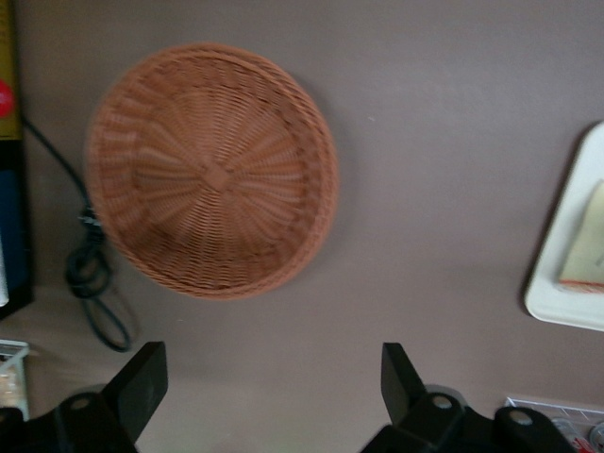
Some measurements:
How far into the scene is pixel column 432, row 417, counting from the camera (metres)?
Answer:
I'd estimate 0.098 metres.
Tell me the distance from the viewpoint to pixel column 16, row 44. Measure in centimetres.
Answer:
That's 44.1 centimetres.
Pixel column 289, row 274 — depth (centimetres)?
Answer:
44.6 centimetres, roughly.
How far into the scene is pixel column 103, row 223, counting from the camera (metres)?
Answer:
I'd say 0.441 metres.
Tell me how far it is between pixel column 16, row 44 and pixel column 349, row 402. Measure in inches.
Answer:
approx 25.6 inches
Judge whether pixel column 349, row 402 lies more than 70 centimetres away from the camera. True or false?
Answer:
False
